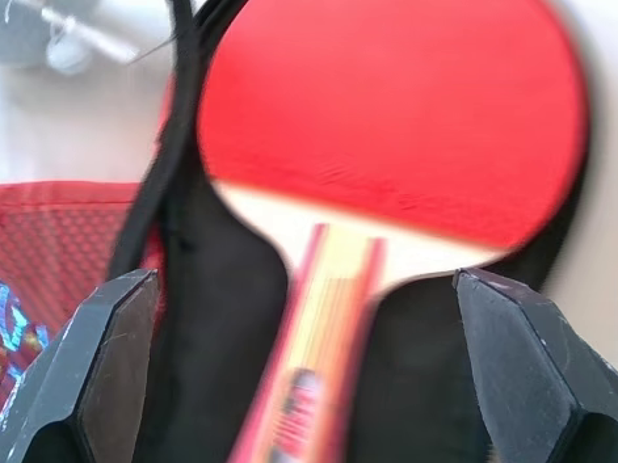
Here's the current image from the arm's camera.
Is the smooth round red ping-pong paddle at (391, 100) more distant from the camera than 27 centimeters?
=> no
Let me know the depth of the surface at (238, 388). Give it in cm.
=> about 17.1 centimeters
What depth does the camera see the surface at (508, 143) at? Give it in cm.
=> about 19.8 centimeters
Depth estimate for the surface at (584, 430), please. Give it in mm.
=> about 73 millimeters
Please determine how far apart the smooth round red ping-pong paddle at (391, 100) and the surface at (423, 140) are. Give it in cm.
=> about 2.1 centimeters
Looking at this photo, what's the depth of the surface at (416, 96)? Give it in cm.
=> about 20.7 centimeters
